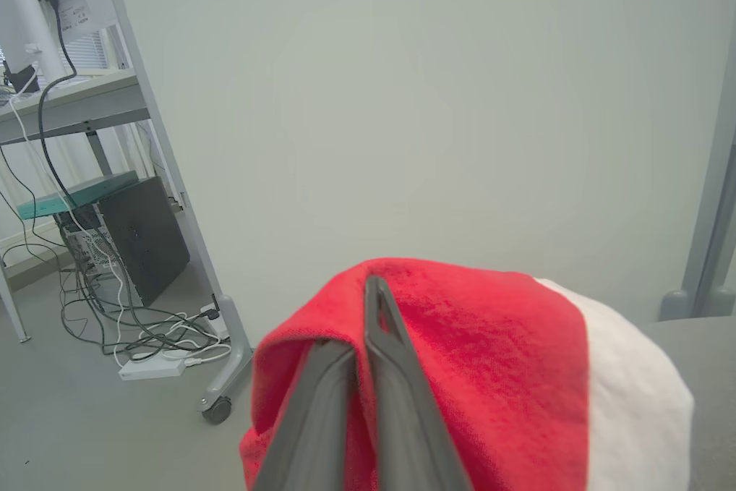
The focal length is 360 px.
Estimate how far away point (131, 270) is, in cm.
141.8
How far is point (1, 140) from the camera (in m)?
0.94
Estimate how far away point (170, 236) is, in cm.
179.6
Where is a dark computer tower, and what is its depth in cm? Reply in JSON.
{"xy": [131, 217], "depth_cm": 147.5}
